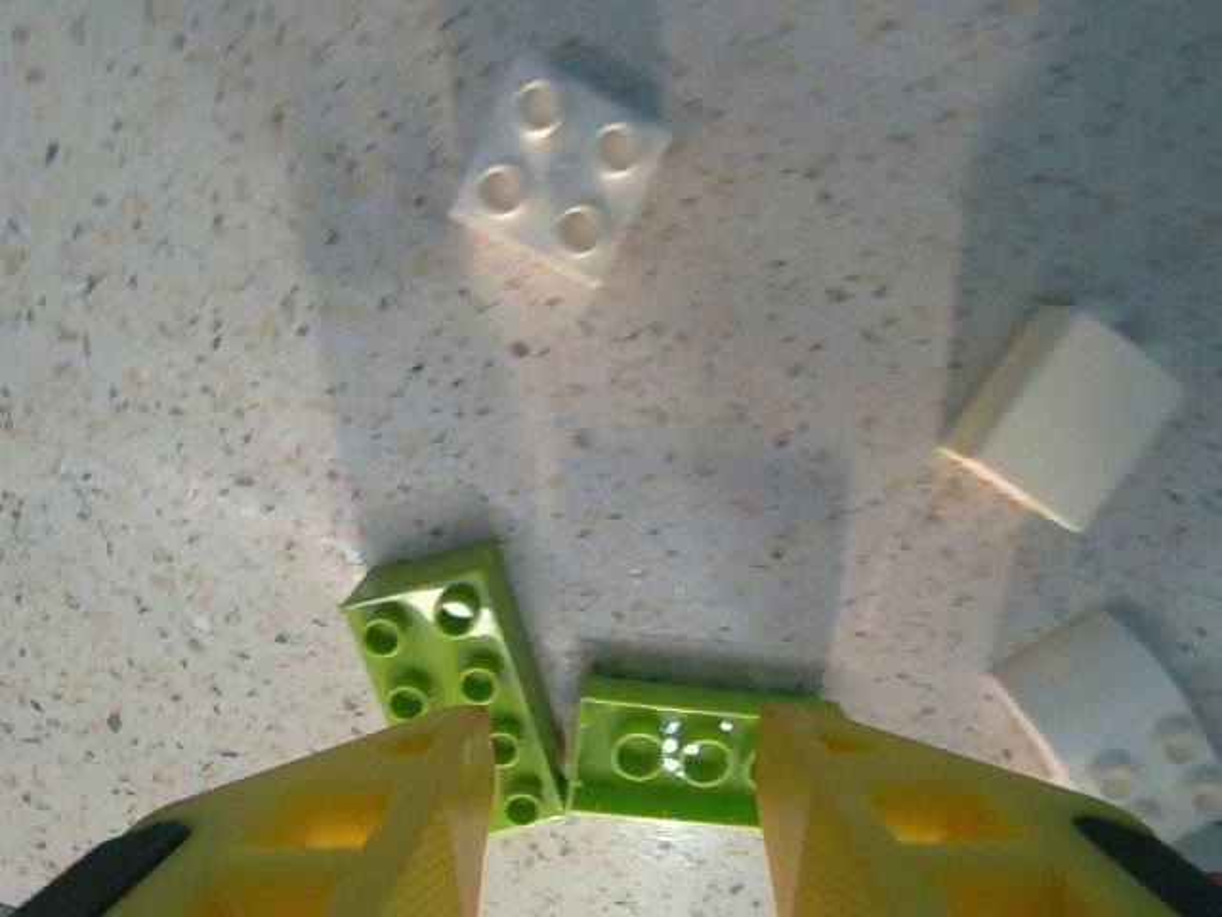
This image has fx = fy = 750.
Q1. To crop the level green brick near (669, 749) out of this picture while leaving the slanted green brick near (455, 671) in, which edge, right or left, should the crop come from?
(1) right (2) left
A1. 1

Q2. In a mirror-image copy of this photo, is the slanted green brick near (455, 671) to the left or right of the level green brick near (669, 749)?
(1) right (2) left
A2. 1

